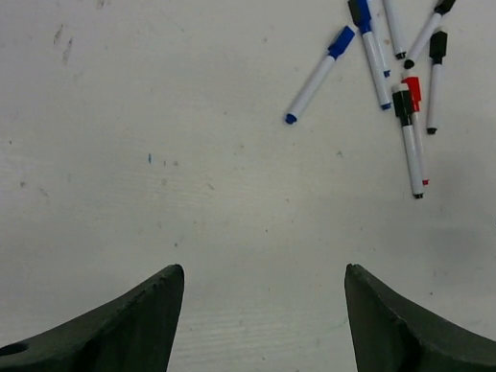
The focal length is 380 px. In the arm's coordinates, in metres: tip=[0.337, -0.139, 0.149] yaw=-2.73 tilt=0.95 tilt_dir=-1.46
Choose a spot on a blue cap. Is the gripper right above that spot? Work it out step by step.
Blue cap: pixel (342, 41)
Spot straight below the gripper: (202, 251)
Offset right in the picture ≈ 0.115 m
Offset up in the picture ≈ 0.180 m
Picture right, in the arm's axes = (cos(yaw), sin(yaw)) = (cos(-2.73), sin(-2.73)) = (-0.916, -0.400)
Picture up, in the arm's axes = (-sin(yaw), cos(yaw)) = (0.400, -0.916)
Move = offset right × picture right + offset up × picture up = 0.115 × (-0.916, -0.400) + 0.180 × (0.400, -0.916) = (-0.033, -0.211) m
Goal = tip + move = (0.337, -0.139) + (-0.033, -0.211) = (0.304, -0.350) m
Distance to move = √((-0.033)² + (-0.211)²) = 0.214 m
Lined up (within 0.02 m)? 0.214 ≥ 0.02, so no
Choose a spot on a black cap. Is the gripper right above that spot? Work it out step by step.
Black cap: pixel (447, 1)
Spot straight below the gripper: (202, 251)
Offset right in the picture ≈ 0.240 m
Offset up in the picture ≈ 0.251 m
Picture right, in the arm's axes = (cos(yaw), sin(yaw)) = (cos(-2.73), sin(-2.73)) = (-0.916, -0.400)
Picture up, in the arm's axes = (-sin(yaw), cos(yaw)) = (0.400, -0.916)
Move = offset right × picture right + offset up × picture up = 0.240 × (-0.916, -0.400) + 0.251 × (0.400, -0.916) = (-0.119, -0.326) m
Goal = tip + move = (0.337, -0.139) + (-0.119, -0.326) = (0.218, -0.465) m
Distance to move = √((-0.119)² + (-0.326)²) = 0.347 m
Lined up (within 0.02 m)? 0.347 ≥ 0.02, so no
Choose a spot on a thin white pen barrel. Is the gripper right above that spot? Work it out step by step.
Thin white pen barrel: pixel (315, 81)
Spot straight below the gripper: (202, 251)
Offset right in the picture ≈ 0.092 m
Offset up in the picture ≈ 0.143 m
Picture right, in the arm's axes = (cos(yaw), sin(yaw)) = (cos(-2.73), sin(-2.73)) = (-0.916, -0.400)
Picture up, in the arm's axes = (-sin(yaw), cos(yaw)) = (0.400, -0.916)
Move = offset right × picture right + offset up × picture up = 0.092 × (-0.916, -0.400) + 0.143 × (0.400, -0.916) = (-0.027, -0.168) m
Goal = tip + move = (0.337, -0.139) + (-0.027, -0.168) = (0.310, -0.307) m
Distance to move = √((-0.027)² + (-0.168)²) = 0.170 m
Lined up (within 0.02 m)? 0.170 ≥ 0.02, so no
